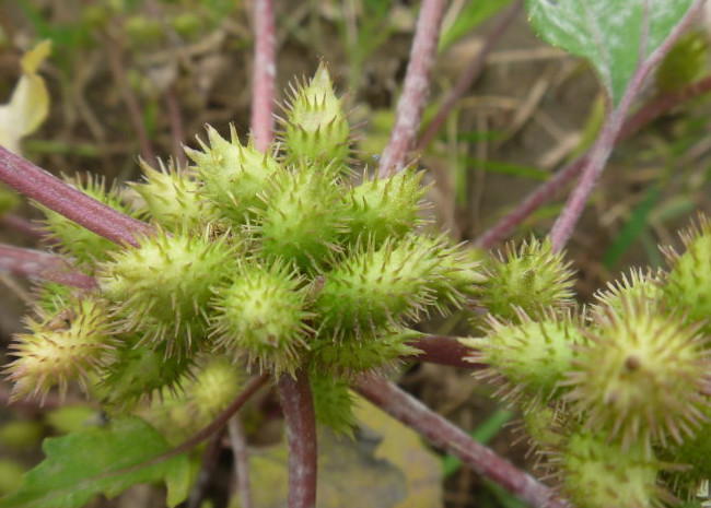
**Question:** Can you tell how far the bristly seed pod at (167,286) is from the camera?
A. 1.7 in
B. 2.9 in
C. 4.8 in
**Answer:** C

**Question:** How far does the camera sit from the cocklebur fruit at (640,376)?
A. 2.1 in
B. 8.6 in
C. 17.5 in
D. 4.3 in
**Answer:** D

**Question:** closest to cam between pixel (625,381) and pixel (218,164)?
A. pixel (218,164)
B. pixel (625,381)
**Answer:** B

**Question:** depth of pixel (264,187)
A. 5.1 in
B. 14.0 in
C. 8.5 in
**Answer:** A

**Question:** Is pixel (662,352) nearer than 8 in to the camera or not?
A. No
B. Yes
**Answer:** B

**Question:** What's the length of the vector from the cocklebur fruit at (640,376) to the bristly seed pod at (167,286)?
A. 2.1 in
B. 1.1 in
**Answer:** A

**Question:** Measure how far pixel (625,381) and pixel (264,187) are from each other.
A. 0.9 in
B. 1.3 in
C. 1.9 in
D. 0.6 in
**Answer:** C

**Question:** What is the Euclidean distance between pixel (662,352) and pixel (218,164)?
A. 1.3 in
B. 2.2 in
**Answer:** B

